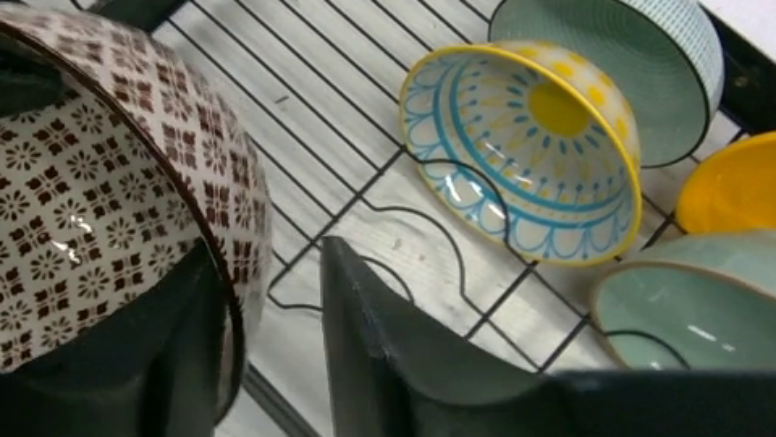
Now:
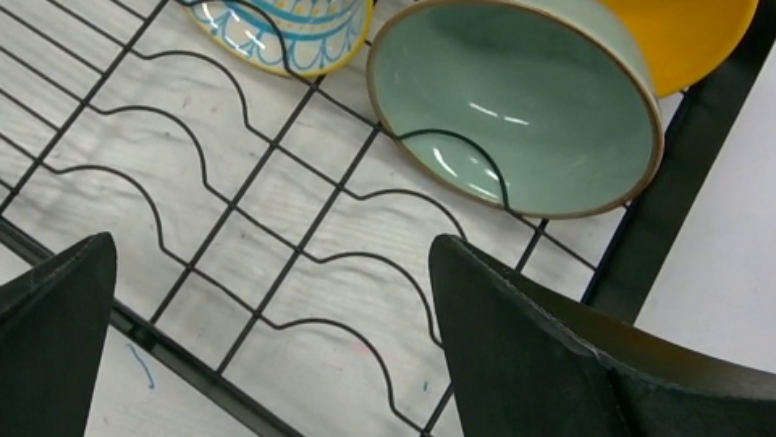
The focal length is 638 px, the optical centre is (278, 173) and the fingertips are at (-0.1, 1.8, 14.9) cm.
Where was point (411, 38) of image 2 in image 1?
[653, 279]
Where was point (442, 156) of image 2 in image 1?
[640, 354]
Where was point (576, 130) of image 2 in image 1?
out of view
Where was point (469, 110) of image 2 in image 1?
[685, 330]
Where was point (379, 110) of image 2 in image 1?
[592, 307]
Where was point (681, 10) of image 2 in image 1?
out of view
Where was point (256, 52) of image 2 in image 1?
[476, 217]
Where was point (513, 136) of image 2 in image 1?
[715, 353]
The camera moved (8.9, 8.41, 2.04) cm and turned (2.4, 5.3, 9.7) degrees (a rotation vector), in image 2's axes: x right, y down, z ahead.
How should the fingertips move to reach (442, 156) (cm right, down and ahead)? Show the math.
Same point in image 1: (640, 354)
Lens distortion: small
Corrected for the turn = (640, 354) rotated by (-2.4, -5.3, -9.7) degrees = (595, 317)
Disparity in y = 317 - 156 = 161 px
Pixels from centre = 317 - 173 = 144 px
Depth = (focal length * move down - pixels from centre * move ahead) / disparity = (638 * 8.41 - 144 * 2.04) / 161 = (5365.58 - 293.76) / 161 = 5071.82 / 161 = 31.5 cm
Right of the camera = (x - centre x) * depth / focal length = (442 - 278) * 31.5 / 638 = 8.1 cm
Down from the camera = (y - centre y) * depth / focal length = (156 - 173) * 31.5 / 638 = -0.8 cm
Offset = (right, down, depth) - fingertips = (8.1, -0.8, 31.5) - (-0.1, 1.8, 14.9) = (8.2, -2.6, 16.6) cm
Is that point where the fingertips would close? no
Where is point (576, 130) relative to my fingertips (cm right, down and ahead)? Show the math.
Same point in image 1: out of view, so can't triangulate
Estimated depth ≈ 27.1 cm
Right of the camera ≈ 12.8 cm
Down from the camera ≈ -1.9 cm
Offset = (right, down, depth) - fingertips = (12.8, -1.9, 27.1) - (-0.1, 1.8, 14.9) = (12.9, -3.7, 12.2) cm
Is that point where the fingertips would close? no
